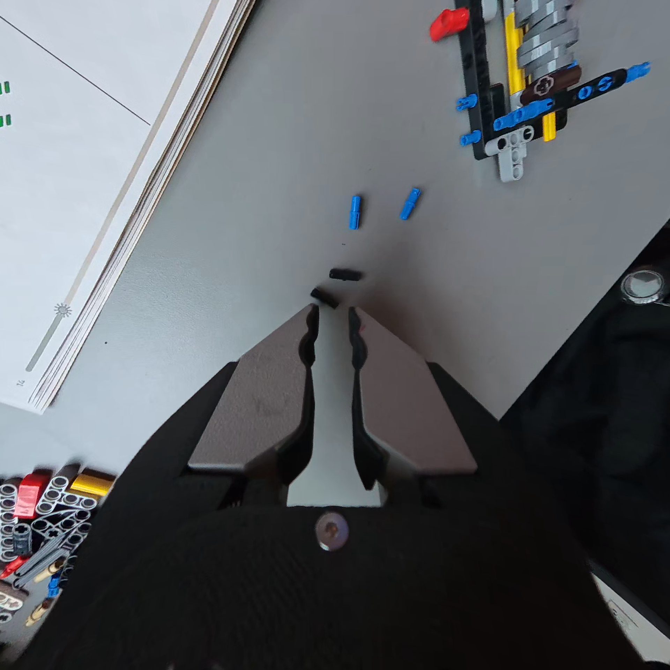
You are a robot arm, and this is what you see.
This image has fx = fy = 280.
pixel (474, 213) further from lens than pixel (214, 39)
yes
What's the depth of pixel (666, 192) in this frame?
approx. 0.201 m
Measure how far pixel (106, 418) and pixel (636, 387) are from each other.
approx. 0.377 m
